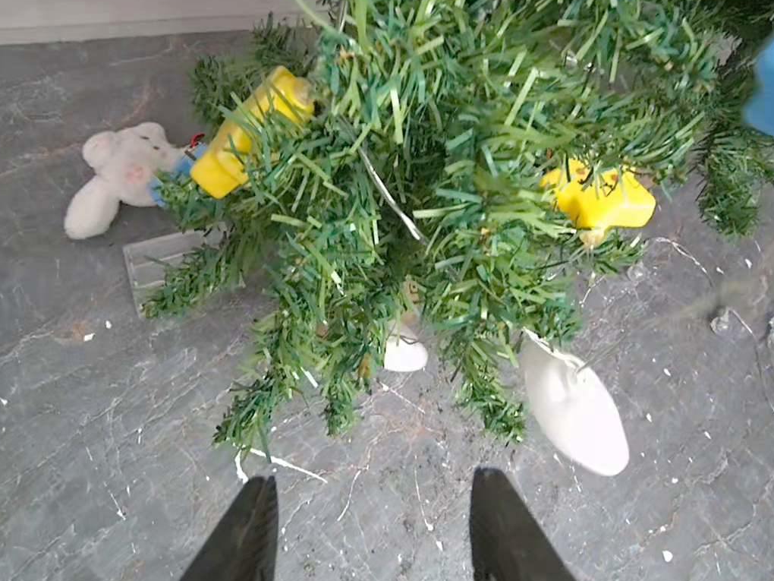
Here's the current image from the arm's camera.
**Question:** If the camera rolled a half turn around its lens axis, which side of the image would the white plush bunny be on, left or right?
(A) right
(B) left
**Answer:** A

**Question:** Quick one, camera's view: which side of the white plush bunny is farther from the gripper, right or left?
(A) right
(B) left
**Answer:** B

